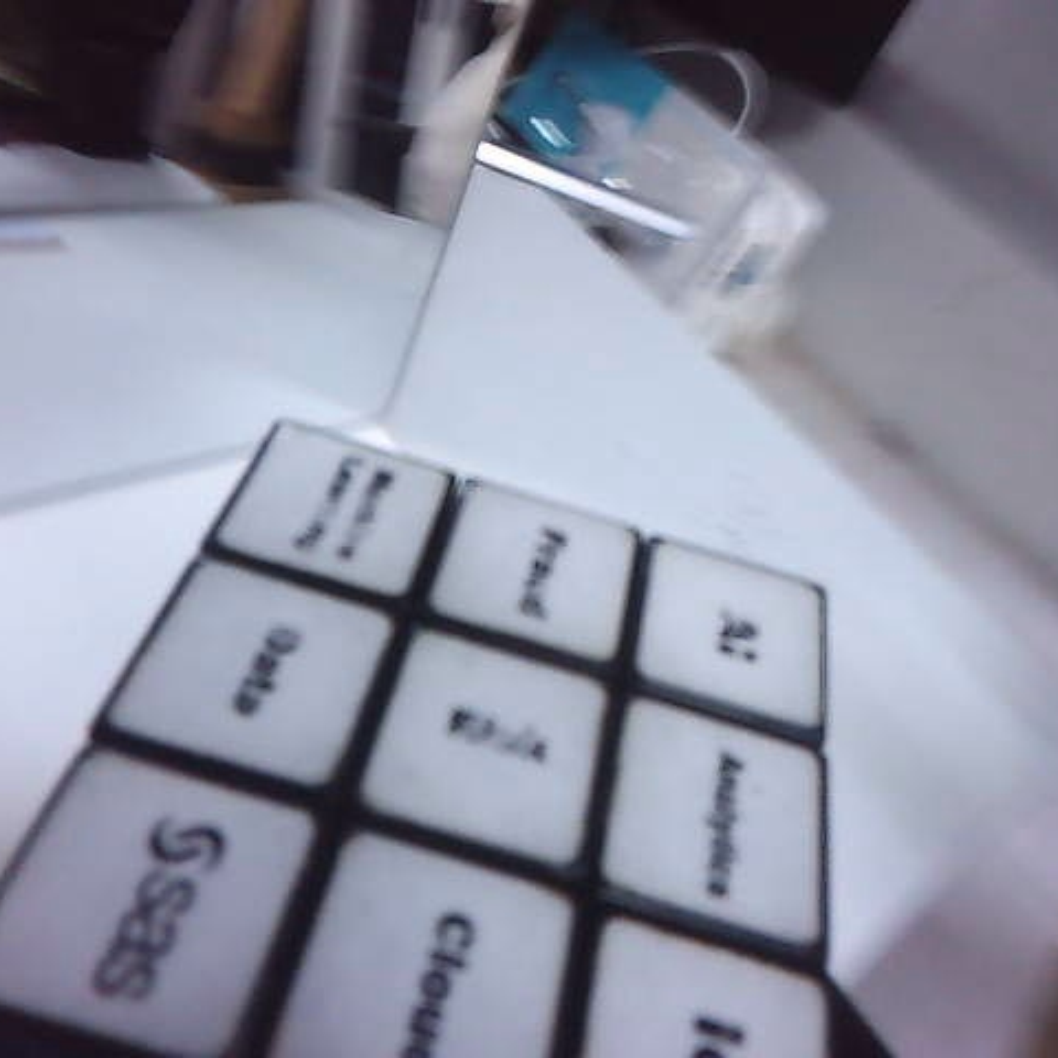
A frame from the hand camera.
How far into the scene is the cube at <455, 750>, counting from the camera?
7.7 cm
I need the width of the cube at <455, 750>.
1.7 cm
